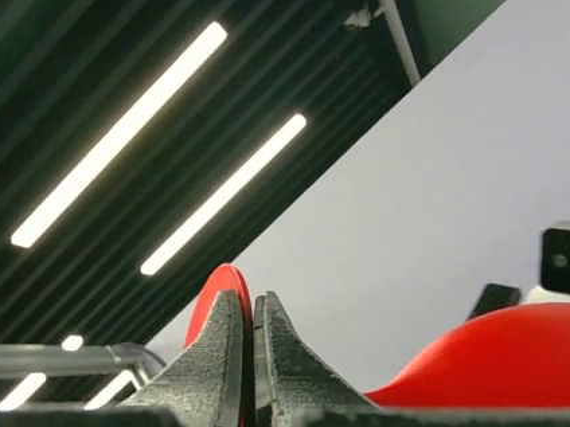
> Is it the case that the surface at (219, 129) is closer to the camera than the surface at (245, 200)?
yes
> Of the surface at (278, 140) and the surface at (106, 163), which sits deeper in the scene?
the surface at (278, 140)
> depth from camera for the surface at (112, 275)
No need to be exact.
~3.0 meters
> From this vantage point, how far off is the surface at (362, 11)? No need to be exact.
~2.7 meters
